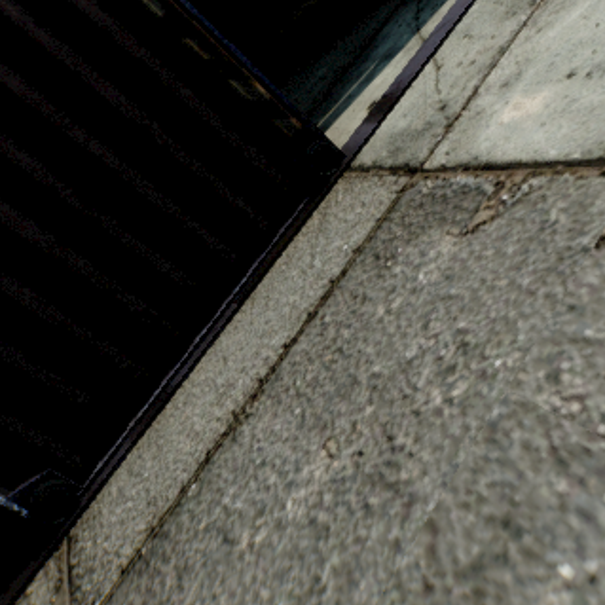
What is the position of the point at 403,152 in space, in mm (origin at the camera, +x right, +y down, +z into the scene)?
(977, -1449, 5583)

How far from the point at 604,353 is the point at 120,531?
4067 mm

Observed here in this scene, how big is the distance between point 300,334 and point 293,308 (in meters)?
0.47

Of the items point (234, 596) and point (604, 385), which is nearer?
point (604, 385)

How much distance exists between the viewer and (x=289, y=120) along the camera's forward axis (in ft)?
20.9

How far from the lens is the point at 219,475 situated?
4.58 m

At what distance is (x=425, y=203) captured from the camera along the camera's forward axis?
4.64 meters

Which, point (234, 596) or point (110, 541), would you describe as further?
point (110, 541)

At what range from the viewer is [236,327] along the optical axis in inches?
239

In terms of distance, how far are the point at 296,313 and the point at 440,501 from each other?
2569 millimetres

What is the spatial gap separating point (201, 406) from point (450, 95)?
3.67 m

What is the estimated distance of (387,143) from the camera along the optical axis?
19.8 feet

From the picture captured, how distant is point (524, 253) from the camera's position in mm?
3396

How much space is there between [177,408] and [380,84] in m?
4.62

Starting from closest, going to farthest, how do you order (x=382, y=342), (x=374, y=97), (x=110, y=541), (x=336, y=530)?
(x=336, y=530) < (x=382, y=342) < (x=110, y=541) < (x=374, y=97)

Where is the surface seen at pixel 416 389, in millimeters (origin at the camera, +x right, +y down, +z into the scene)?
(652, 462, 3443)

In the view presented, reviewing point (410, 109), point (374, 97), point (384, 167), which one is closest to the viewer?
point (384, 167)

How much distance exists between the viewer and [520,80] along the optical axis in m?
4.66

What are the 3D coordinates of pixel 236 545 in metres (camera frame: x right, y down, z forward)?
(-0.37, 1.41, 3.91)

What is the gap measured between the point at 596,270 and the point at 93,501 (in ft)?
16.4

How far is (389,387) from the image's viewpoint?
3.64 m

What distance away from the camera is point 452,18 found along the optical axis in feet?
22.3

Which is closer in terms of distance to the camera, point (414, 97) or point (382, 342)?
point (382, 342)
